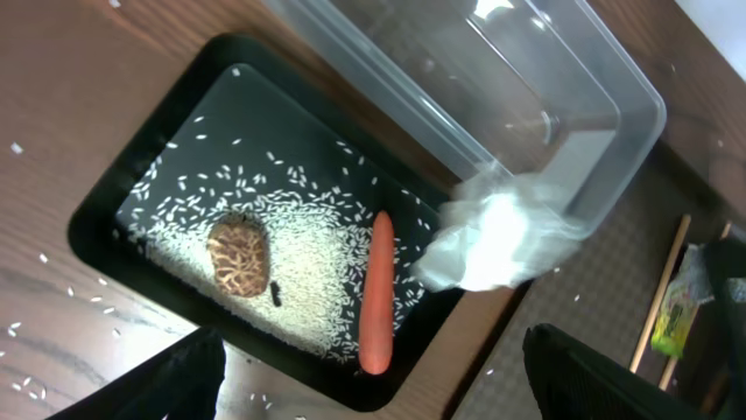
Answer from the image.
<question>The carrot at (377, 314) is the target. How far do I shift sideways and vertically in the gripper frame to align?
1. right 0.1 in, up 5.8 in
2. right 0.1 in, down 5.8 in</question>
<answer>2</answer>
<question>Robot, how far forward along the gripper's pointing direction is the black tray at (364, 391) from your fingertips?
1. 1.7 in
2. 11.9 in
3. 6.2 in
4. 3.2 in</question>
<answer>3</answer>
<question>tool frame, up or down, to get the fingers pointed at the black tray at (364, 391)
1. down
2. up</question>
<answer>1</answer>
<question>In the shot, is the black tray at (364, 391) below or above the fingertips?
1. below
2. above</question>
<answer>1</answer>
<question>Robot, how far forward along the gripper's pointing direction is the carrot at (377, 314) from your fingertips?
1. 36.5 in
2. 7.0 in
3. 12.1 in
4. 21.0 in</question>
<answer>2</answer>
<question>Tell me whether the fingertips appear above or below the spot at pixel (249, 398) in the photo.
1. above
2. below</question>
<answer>1</answer>
